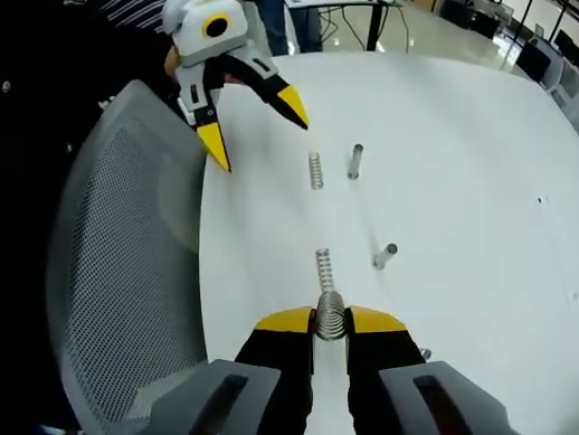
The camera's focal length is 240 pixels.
[request] Please report the distance between the lens and point 509,267.
[reply] 22.6 cm
[request] Please report the distance between the lens and point 490,54.
[reply] 204.8 cm
[request] Please report the distance between the lens and point 464,37.
[reply] 226.1 cm
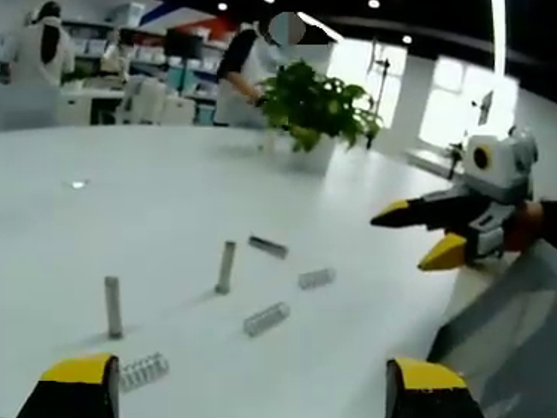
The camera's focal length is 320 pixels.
[request] Please report the distance between the lens and point 357,207.
[reply] 74.2 cm
[request] Please report the distance between the lens and point 189,261.
[reply] 36.6 cm
[request] Please report the distance between the lens and point 222,40.
[reply] 515.2 cm
